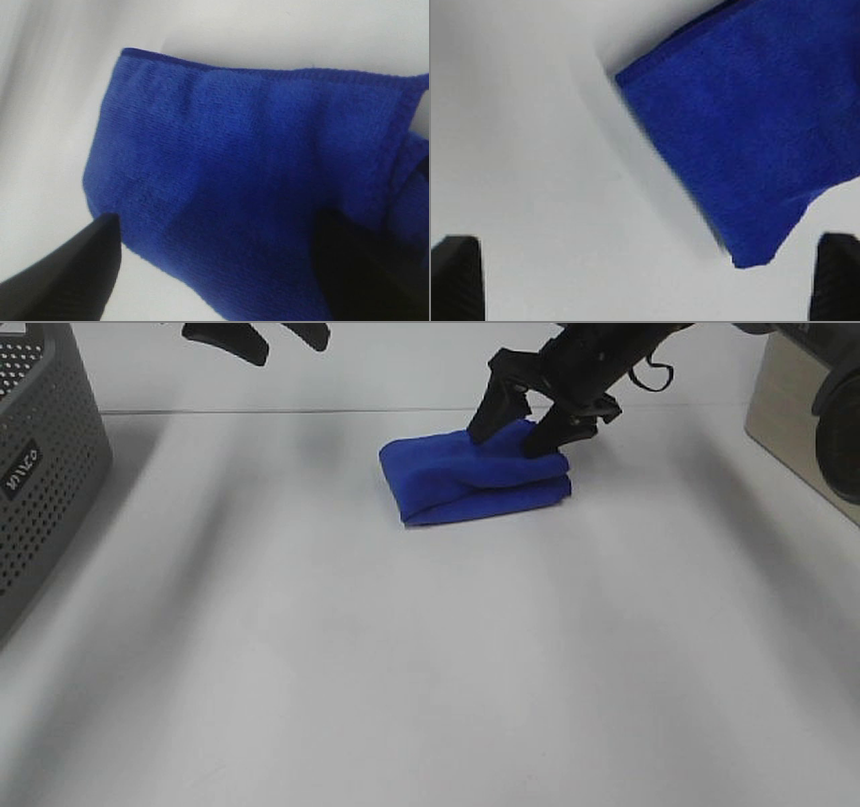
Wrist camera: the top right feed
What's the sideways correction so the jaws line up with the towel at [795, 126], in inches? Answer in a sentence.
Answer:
The lateral offset of the towel at [795, 126] from the gripper fingertips is 2.8 in right.
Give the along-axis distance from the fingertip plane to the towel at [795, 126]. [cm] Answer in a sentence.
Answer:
The along-axis distance from the fingertips to the towel at [795, 126] works out to 17.6 cm.
